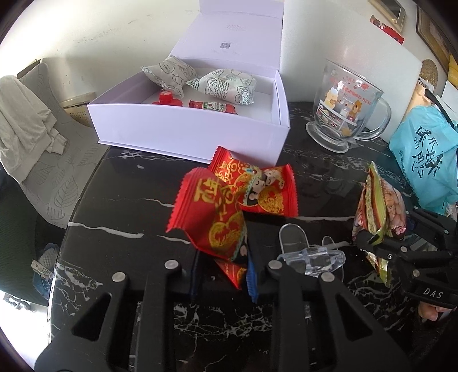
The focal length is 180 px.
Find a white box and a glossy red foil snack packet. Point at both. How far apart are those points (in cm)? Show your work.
White box: at (124, 119), depth ≈ 15.4 cm
Glossy red foil snack packet: at (261, 190), depth ≈ 14.5 cm
Difference across the image ≈ 15.3 cm
Depth difference = 15.4 - 14.5 = 0.9 cm
Distance = √(difference across the image² + depth difference²) = √(15.3² + 0.9²) = 15.3 cm
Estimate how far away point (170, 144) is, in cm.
17.0
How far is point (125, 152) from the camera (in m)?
0.182
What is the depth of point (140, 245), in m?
0.120
